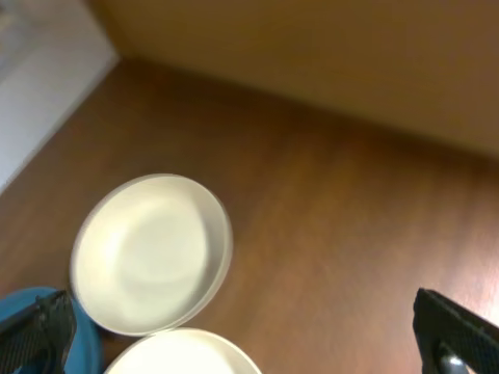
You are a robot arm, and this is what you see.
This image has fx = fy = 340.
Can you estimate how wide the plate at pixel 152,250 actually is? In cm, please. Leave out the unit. 20.6
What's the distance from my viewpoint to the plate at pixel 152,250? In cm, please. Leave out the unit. 45.4
